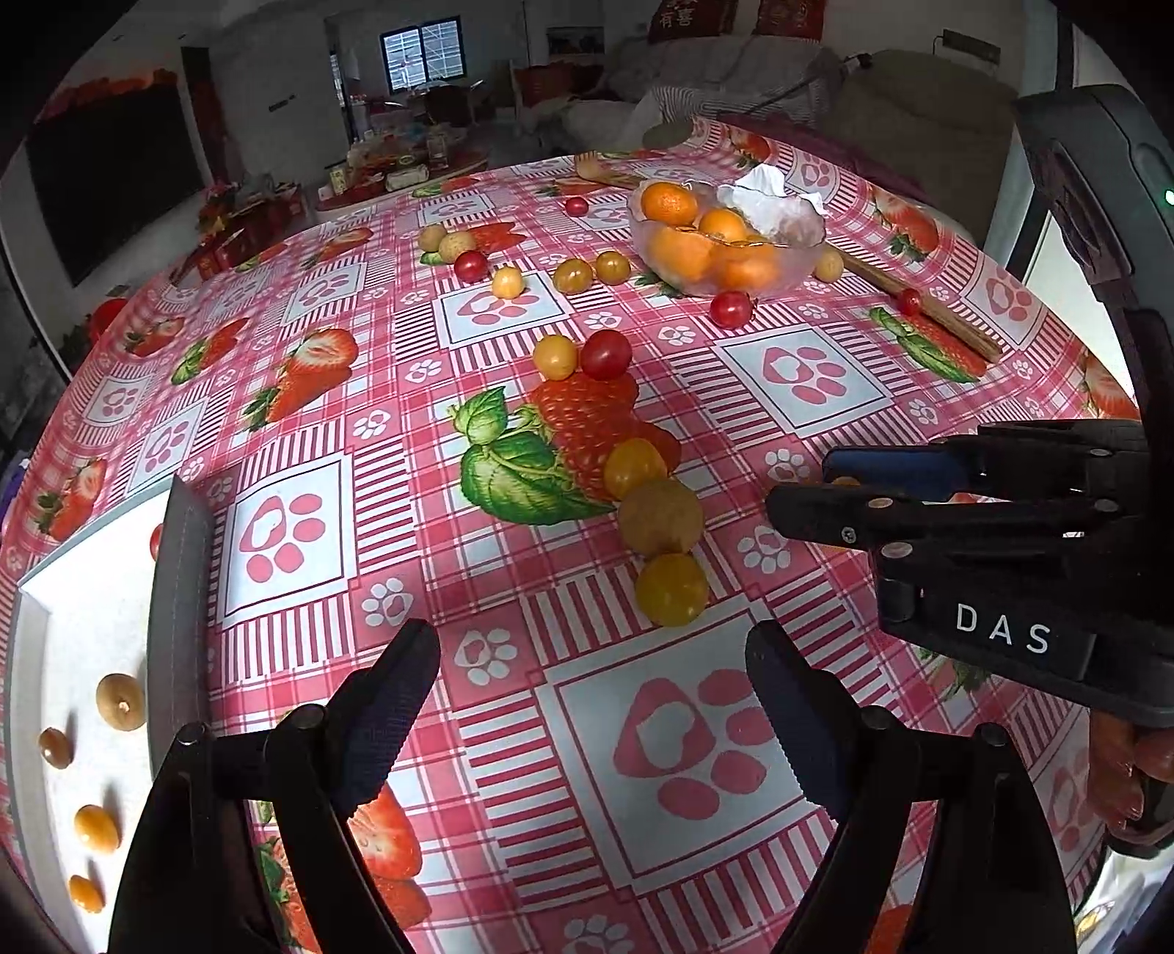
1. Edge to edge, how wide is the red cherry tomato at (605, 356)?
2.2 cm
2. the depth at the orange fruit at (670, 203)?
22.8 cm
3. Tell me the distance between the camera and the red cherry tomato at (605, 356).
18.8 cm
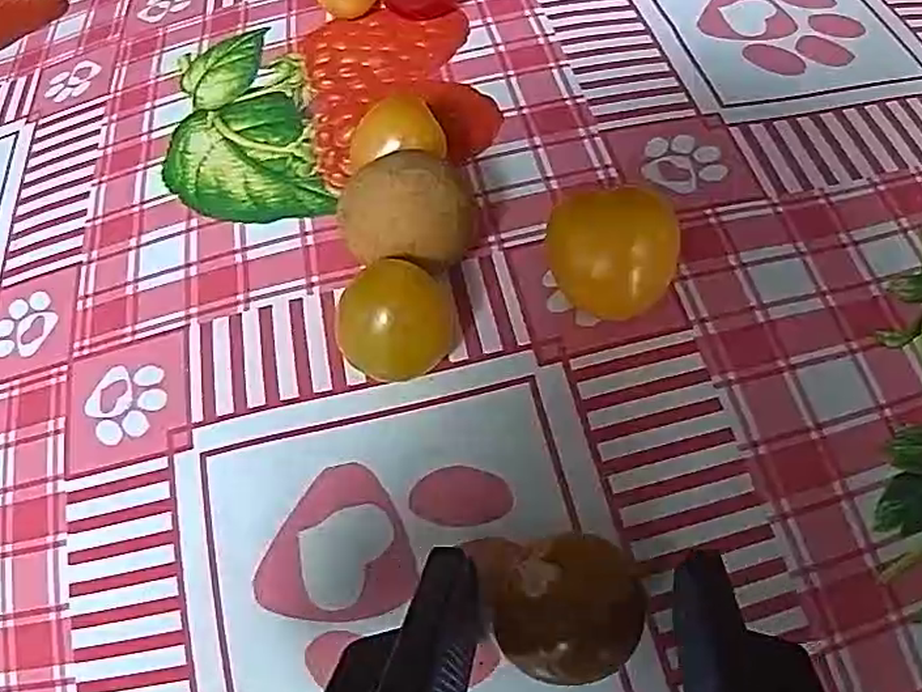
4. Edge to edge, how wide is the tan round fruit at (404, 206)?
2.6 cm
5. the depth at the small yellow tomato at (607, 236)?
13.9 cm
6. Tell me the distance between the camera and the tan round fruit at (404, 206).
14.3 cm
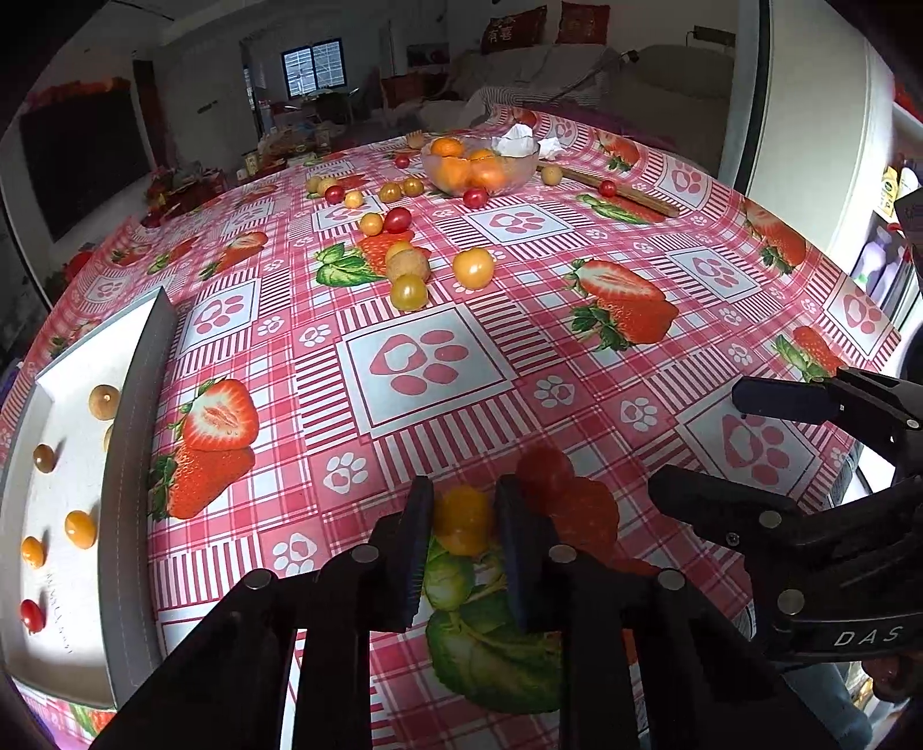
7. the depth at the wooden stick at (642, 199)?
30.4 cm
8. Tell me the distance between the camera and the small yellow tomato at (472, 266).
19.4 cm
